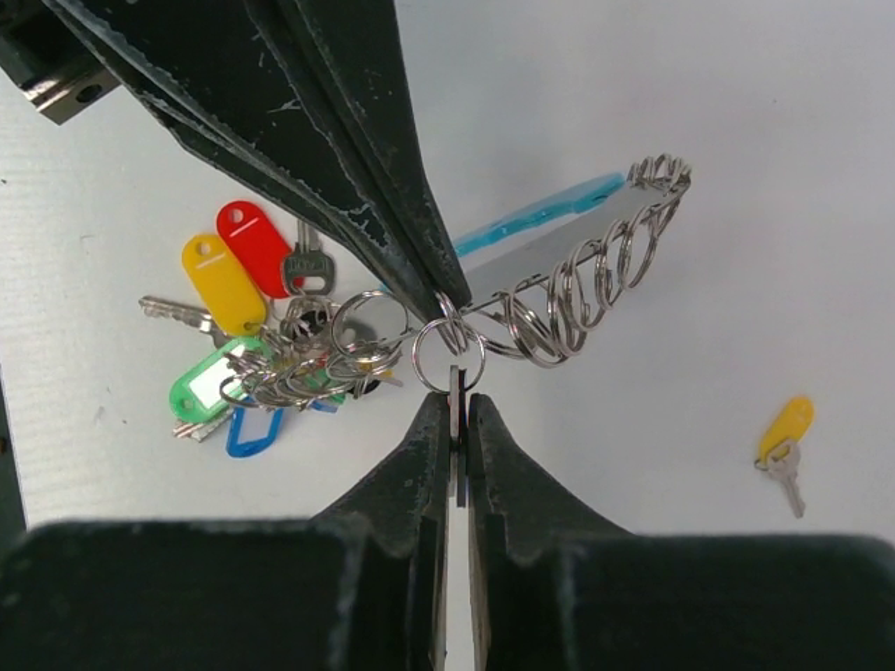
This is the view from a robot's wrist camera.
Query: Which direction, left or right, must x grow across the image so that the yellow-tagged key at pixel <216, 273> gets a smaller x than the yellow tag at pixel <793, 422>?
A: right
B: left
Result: A: right
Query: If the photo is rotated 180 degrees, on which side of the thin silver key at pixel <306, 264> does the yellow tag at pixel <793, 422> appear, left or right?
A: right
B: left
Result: B: left
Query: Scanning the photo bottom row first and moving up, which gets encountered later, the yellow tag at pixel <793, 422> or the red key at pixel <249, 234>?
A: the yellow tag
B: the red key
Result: B: the red key
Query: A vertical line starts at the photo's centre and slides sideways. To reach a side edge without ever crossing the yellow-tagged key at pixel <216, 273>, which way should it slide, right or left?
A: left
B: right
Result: B: right
